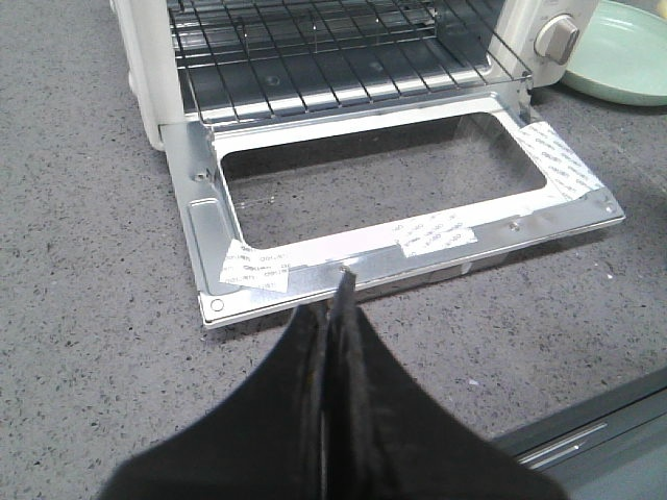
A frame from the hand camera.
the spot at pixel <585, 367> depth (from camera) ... 30.9 cm.
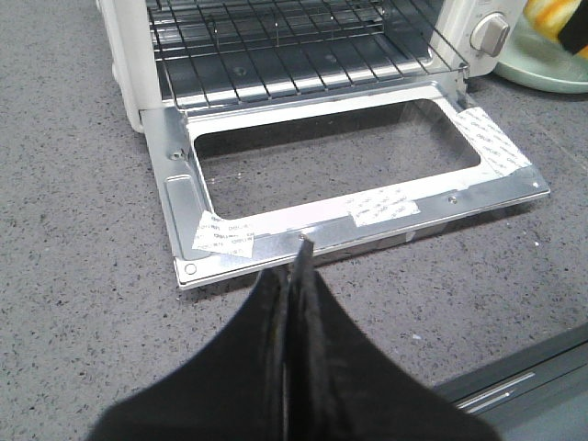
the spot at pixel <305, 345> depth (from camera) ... 8.8 cm.
